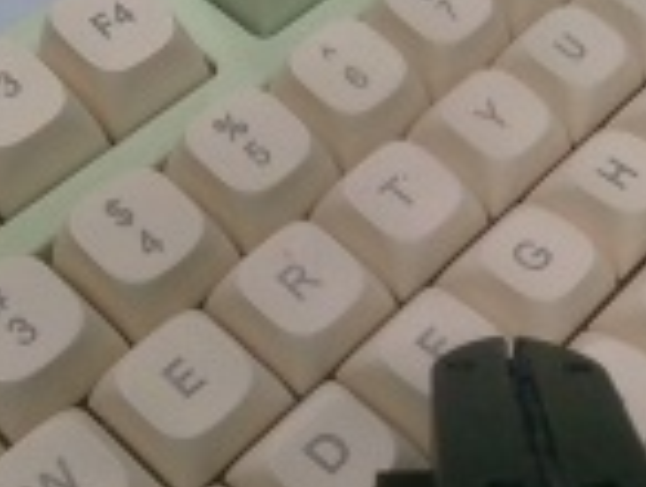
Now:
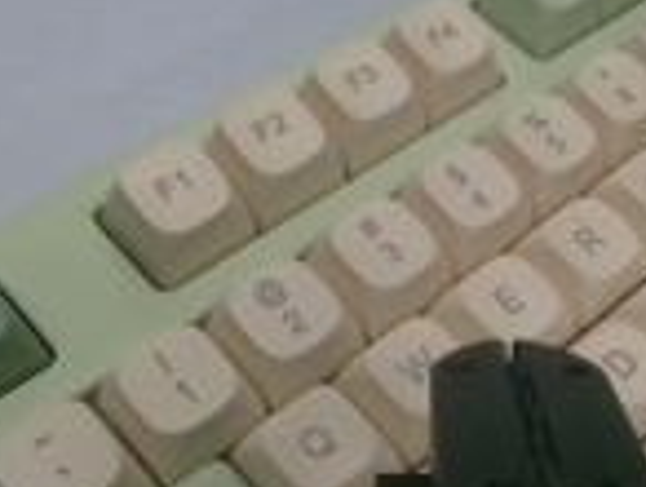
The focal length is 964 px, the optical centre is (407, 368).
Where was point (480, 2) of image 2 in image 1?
out of view
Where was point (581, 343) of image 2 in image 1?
[283, 424]
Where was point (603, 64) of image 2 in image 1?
[328, 38]
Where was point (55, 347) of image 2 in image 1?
out of view
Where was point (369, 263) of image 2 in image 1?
out of view
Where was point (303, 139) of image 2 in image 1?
out of view
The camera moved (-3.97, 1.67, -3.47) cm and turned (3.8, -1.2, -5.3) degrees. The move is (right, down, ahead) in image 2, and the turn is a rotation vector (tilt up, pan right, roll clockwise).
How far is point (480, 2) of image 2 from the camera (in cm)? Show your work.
In image 1: out of view, so can't triangulate
Estimated depth ~ 18.9 cm
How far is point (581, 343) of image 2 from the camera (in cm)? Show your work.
In image 1: (283, 424)
Lens distortion: small
Corrected for the turn = (283, 424) rotated by (-3.8, 1.2, 5.3) degrees = (295, 477)
Parallax in x = 295 - 581 = -286 px
Pixels from centre = 295 - 407 = -112 px
Depth = (focal length * move right - pixels from centre * move ahead) / parallax = (964 * (-3.97) - (-112) * (-3.47)) / (-286) = (-3827.08 - 388.64) / (-286) = -4215.72 / (-286) = 14.7 cm
